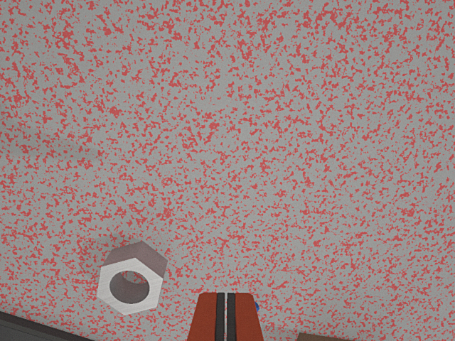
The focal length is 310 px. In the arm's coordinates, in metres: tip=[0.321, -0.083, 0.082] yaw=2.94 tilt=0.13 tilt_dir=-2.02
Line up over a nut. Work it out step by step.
Nut: pixel (126, 290)
Spot straight below the gripper: (222, 200)
Offset right in the image ≈ -0.054 m
Offset up in the image ≈ -0.052 m
Image right, in the arm's axes = (cos(yaw), sin(yaw)) = (cos(2.94), sin(2.94)) = (-0.980, 0.200)
Image up, in the arm's axes = (-sin(yaw), cos(yaw)) = (-0.200, -0.980)
Move = offset right · image right + offset up · image up = -0.054 · (-0.980, 0.200) + (-0.052) · (-0.200, -0.980) = (0.063, 0.040) m
New position = tip + move = (0.321, -0.083) + (0.063, 0.040) = (0.384, -0.043) m
Distance to move = √(0.063² + 0.040²) = 0.075 m
Lined up already (within 0.02 m)? 0.075 ≥ 0.02, so no
